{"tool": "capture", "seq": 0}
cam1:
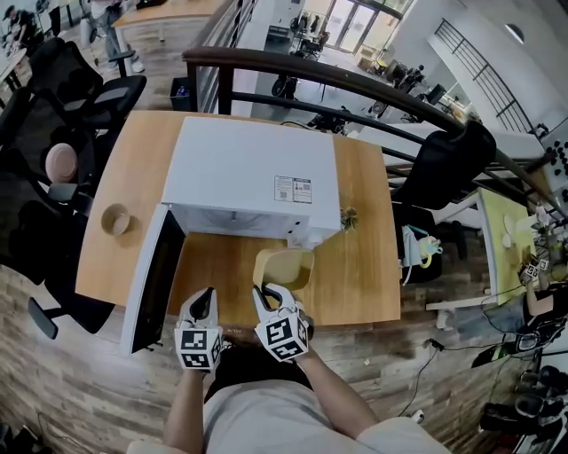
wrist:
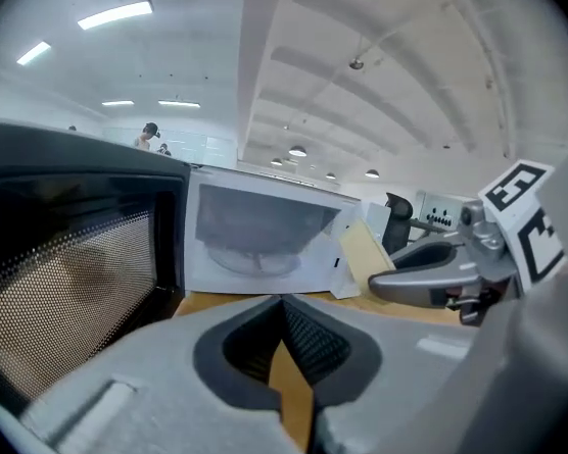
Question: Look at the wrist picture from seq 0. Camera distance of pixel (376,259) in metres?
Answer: Around 0.15 m

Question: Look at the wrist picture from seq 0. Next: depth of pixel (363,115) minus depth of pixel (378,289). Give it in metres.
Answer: Around 3.36 m

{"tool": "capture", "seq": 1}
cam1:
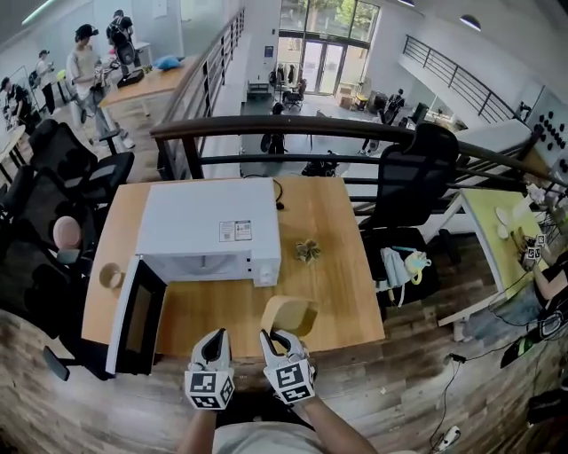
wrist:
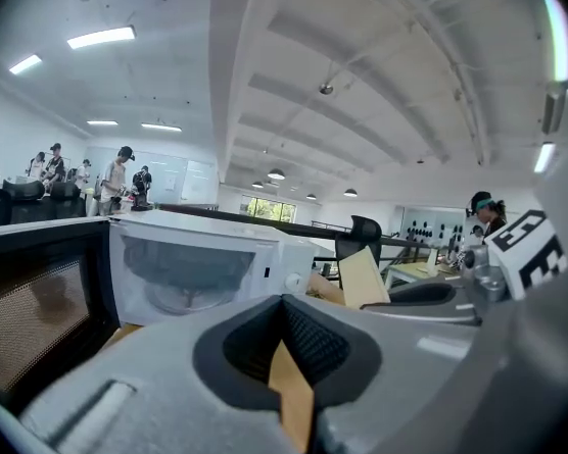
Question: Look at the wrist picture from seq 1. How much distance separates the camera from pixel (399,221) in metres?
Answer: Around 5.66 m

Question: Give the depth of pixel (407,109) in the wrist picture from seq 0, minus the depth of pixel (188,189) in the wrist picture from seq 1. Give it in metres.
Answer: -1.89 m

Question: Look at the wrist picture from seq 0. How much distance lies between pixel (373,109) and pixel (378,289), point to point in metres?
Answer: Around 4.84 m

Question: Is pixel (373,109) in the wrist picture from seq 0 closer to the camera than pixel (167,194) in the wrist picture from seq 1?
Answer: Yes

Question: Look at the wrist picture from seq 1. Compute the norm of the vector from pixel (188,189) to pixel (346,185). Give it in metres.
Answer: Around 6.24 m

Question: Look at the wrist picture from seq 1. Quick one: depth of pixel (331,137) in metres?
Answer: Around 4.14 m

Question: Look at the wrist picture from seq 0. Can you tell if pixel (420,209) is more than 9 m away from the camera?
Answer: No

